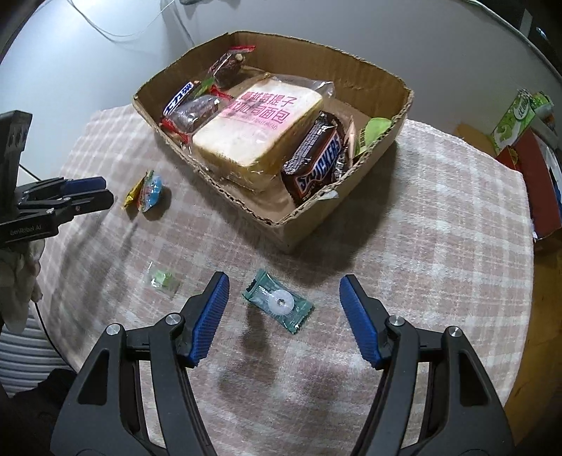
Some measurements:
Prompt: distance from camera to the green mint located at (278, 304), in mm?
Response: It's about 142mm away.

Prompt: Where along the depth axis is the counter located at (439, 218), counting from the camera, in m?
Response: Looks like 0.152m.

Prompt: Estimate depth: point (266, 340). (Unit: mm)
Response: Somewhere near 137mm.

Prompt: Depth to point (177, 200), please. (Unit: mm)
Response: Somewhere near 189mm.

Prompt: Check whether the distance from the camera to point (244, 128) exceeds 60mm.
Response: yes

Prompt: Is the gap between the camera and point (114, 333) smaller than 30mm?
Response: no

